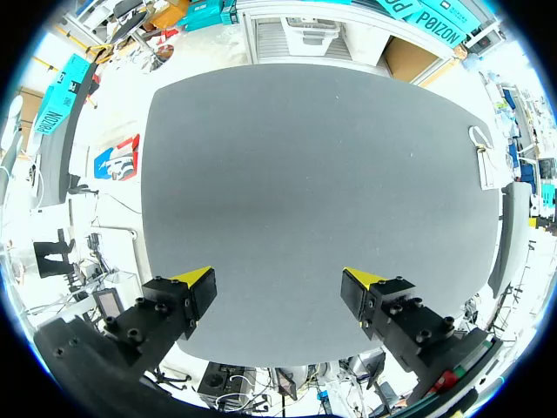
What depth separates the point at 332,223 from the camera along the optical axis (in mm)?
315

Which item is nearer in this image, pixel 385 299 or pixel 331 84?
pixel 385 299

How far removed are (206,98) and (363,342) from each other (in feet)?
2.16

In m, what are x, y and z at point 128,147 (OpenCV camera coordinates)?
(-1.150, -0.458, 1.010)

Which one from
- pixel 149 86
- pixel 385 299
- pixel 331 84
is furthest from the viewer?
pixel 149 86

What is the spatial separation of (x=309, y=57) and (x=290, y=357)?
4.833ft

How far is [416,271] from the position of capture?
0.32m

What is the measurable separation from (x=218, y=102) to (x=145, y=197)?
9.55 inches

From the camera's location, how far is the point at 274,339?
12.91 inches

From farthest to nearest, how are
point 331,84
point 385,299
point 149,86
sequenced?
point 149,86 → point 331,84 → point 385,299

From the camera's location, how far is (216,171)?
1.018ft

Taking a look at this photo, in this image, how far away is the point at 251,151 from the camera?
30.9cm

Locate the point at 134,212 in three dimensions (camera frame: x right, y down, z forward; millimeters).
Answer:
(-1067, 35, 1063)

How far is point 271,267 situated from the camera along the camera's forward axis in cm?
31.9

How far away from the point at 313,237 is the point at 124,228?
148.1cm

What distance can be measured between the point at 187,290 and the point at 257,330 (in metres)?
0.34

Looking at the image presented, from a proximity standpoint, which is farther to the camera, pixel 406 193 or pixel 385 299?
pixel 406 193

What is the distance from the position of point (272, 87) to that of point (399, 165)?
297 mm

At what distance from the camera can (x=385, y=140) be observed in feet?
1.01

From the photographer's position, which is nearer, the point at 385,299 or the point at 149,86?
the point at 385,299

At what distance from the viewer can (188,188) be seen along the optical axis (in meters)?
0.31

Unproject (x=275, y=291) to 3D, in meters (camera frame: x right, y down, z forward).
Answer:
(-0.005, 0.158, 0.322)

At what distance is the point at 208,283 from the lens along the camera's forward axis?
99 millimetres
